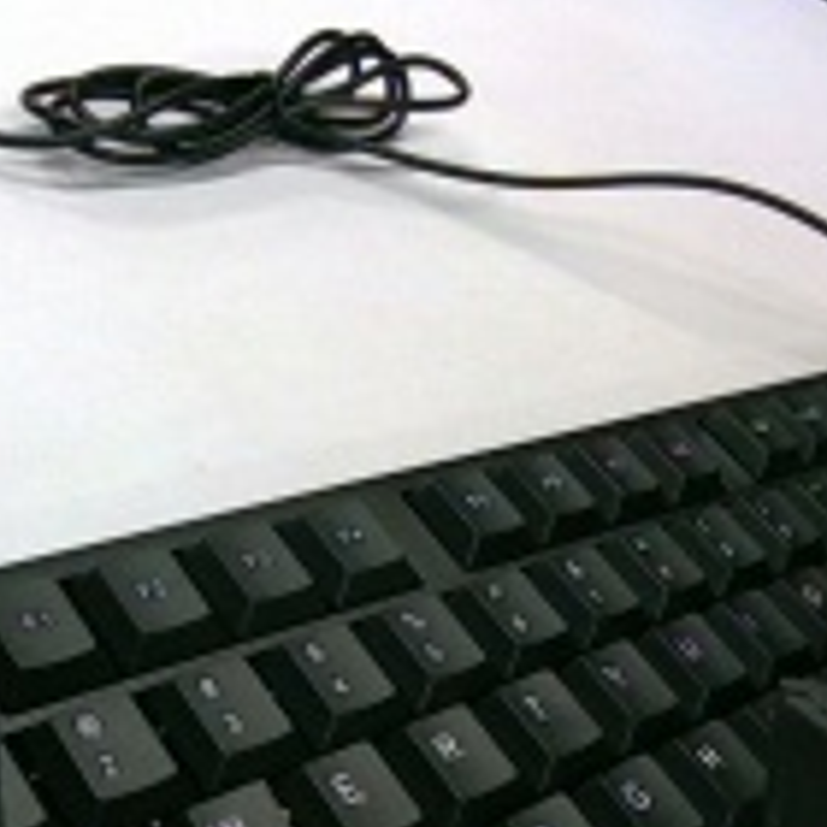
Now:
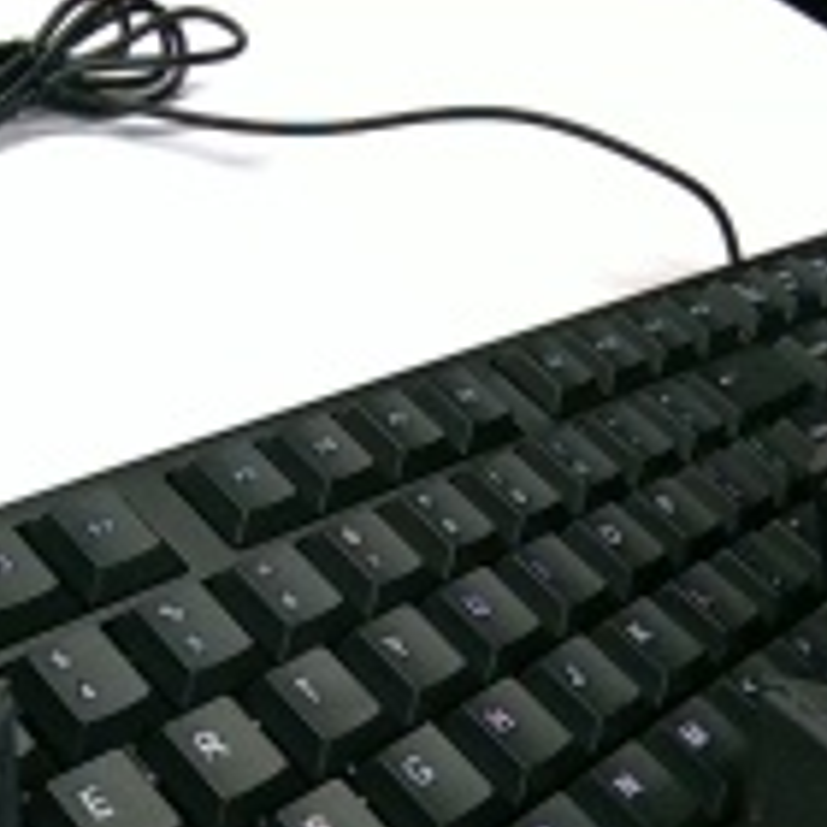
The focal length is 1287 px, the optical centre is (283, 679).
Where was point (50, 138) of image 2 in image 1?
[281, 168]
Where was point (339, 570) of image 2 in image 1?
[562, 600]
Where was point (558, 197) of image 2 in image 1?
[752, 269]
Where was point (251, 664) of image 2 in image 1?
[481, 679]
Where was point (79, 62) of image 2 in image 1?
[313, 98]
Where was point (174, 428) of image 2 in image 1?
[393, 452]
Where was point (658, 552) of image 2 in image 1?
out of view
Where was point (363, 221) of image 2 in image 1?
[568, 274]
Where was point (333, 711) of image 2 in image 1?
[559, 731]
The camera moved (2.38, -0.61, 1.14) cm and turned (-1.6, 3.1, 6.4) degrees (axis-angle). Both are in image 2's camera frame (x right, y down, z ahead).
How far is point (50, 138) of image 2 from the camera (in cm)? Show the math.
Same point in image 1: (281, 168)
Lens distortion: small
Without the rotation = (281, 168) rotated by (1.6, -3.1, -6.4) degrees = (151, 132)
Disparity in x = 151 - 50 = 101 px
Pixels from centre = 151 - 283 = -132 px
Depth = (focal length * move right - pixels from centre * move ahead) / disparity = (1287 * 2.38 - (-132) * 1.14) / 101 = (3063.06 - (-150.48)) / 101 = 3213.54 / 101 = 31.8 cm
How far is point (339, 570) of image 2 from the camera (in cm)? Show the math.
Same point in image 1: (562, 600)
Lens distortion: small
Without the rotation = (562, 600) rotated by (1.6, -3.1, -6.4) degrees = (478, 538)
Disparity in x = 478 - 339 = 139 px
Pixels from centre = 478 - 283 = 195 px
Depth = (focal length * move right - pixels from centre * move ahead) / disparity = (1287 * 2.38 - 195 * 1.14) / 139 = (3063.06 - 222.3) / 139 = 2840.76 / 139 = 20.4 cm
